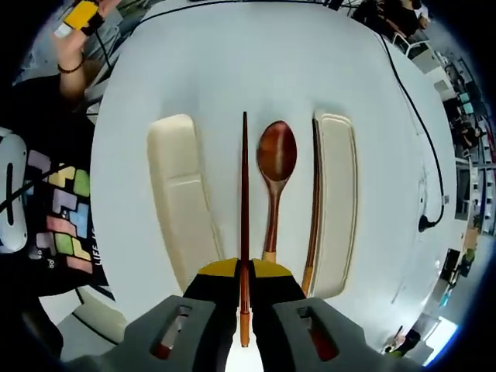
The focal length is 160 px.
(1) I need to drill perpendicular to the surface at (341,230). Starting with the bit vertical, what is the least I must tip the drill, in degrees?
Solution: approximately 0°
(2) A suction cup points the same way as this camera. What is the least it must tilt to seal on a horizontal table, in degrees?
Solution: approximately 4°
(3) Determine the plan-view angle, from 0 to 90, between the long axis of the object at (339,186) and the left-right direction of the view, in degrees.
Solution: approximately 89°
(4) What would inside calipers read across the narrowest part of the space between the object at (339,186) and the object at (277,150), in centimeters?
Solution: approximately 3.3cm
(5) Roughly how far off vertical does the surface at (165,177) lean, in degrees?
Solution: approximately 87°
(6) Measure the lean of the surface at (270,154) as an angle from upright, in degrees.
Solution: approximately 65°
